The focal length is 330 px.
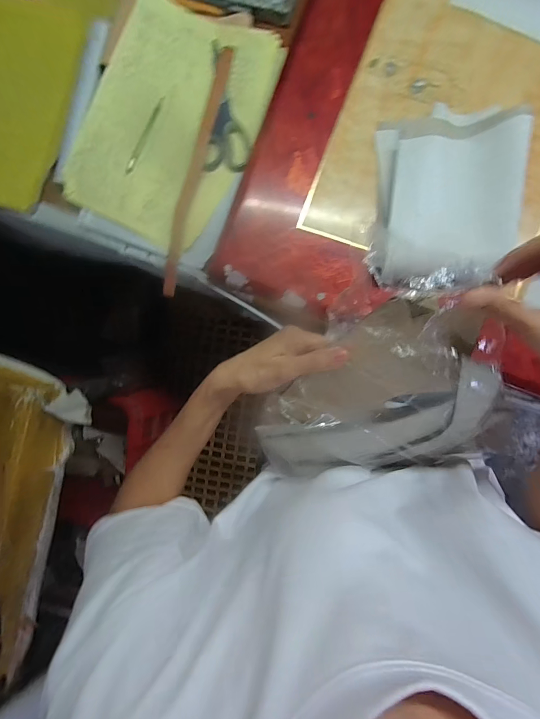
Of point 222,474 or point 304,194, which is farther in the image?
point 222,474

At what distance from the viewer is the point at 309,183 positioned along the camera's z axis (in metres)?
0.457

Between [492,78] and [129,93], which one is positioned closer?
[492,78]

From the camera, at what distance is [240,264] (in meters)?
0.471

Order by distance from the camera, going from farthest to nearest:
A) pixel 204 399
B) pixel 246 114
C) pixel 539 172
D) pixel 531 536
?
pixel 246 114 → pixel 539 172 → pixel 204 399 → pixel 531 536

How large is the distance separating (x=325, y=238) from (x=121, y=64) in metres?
0.415

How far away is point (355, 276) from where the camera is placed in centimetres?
43.9

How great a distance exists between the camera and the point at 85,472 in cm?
108.7

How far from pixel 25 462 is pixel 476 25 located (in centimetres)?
95.2

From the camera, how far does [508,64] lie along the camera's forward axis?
42.7cm

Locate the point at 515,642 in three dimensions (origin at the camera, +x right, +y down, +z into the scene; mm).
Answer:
(120, 138, 163)

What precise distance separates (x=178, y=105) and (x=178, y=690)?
0.661m

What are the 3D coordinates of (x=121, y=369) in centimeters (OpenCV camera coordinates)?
(-50.3, 3.5, 113.1)

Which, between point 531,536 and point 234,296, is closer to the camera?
point 531,536

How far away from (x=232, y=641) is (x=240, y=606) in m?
0.020

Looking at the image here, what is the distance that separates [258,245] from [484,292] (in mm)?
306

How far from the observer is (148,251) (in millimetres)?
508

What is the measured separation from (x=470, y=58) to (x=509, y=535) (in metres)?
0.559

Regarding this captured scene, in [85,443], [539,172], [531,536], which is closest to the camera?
[531,536]

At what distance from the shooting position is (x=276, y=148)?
18.16 inches

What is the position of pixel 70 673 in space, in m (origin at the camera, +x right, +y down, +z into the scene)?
(-0.106, 0.167, 0.178)

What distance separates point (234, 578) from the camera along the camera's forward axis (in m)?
0.224

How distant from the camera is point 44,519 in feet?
2.220
